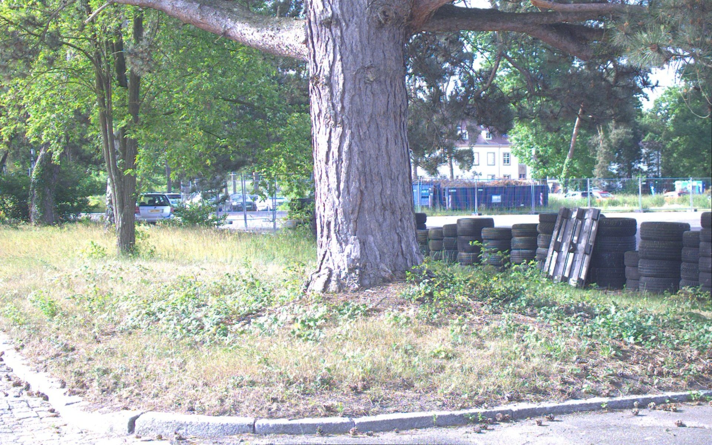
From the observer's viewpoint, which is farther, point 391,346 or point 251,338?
point 251,338

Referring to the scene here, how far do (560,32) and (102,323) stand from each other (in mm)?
5228

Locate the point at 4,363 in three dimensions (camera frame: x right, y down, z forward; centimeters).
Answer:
(-324, 134, 1179)

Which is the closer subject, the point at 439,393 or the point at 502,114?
the point at 439,393

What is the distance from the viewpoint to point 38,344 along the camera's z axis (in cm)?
1201

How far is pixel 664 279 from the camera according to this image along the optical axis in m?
17.0

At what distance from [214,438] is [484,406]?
1.76 m

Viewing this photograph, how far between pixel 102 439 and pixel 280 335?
2.29 metres

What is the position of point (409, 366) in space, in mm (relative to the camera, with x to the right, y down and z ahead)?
(386, 1020, 8749)

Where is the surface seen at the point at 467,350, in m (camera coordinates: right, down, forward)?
(0.84, 0.97, 9.38)

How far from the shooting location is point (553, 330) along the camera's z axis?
1018 cm

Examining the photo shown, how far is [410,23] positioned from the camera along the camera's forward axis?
1166cm

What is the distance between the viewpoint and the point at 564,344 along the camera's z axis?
950cm

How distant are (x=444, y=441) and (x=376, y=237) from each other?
427 cm

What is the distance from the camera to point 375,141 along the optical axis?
38.0 ft

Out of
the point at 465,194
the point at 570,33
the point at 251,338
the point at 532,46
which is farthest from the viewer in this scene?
the point at 465,194

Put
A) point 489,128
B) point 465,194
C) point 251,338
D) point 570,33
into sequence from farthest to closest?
point 465,194 > point 489,128 > point 570,33 > point 251,338

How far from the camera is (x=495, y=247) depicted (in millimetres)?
19899

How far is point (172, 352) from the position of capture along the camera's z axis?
9.77 m

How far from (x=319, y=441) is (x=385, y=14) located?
5109 mm

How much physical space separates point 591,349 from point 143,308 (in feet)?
17.6

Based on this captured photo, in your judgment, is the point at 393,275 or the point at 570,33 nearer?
the point at 393,275

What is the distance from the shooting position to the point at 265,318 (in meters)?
11.3
